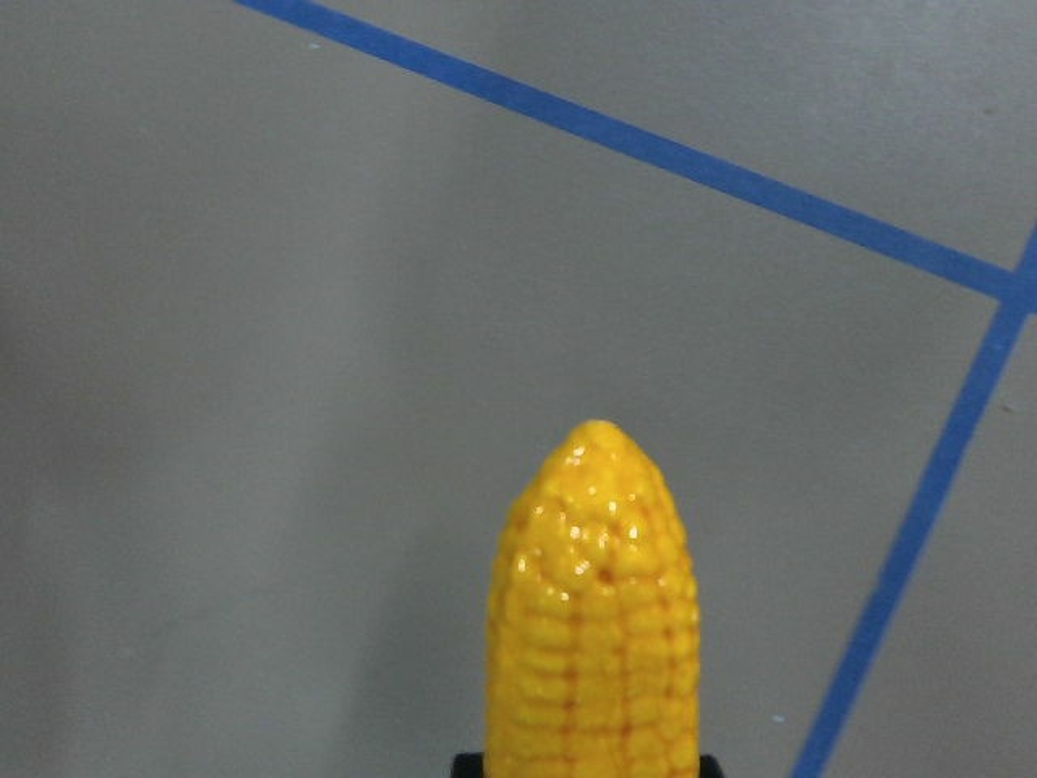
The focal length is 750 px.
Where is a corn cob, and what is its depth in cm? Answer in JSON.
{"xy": [592, 624], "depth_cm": 13.0}
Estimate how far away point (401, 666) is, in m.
0.287
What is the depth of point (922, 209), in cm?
25.6
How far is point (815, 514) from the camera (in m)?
0.266
